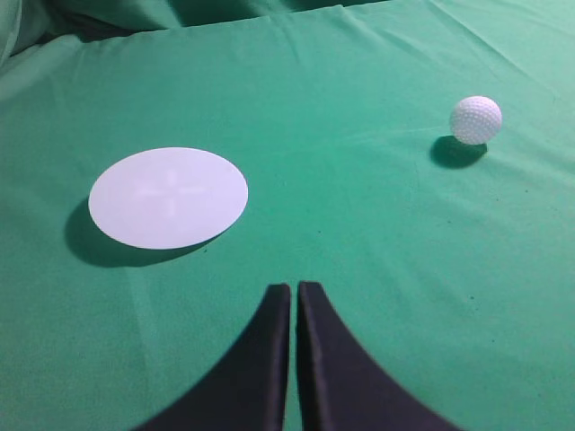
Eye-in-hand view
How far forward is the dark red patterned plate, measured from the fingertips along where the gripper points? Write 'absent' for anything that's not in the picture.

absent

Point to the ball. Write 'absent' for anything that's not in the picture.

column 476, row 119

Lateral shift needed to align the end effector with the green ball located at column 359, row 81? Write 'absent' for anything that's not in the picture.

absent

